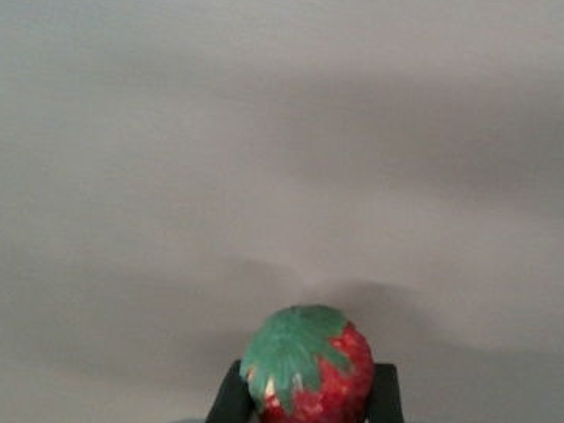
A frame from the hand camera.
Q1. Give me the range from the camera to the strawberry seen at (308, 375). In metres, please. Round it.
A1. 0.14

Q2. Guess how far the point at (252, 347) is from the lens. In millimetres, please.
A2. 150

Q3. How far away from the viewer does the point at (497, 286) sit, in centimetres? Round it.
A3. 17

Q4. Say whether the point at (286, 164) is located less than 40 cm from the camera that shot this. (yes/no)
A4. Yes.

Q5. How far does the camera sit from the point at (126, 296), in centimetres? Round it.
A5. 19

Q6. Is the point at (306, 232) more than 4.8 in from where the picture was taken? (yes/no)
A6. Yes.

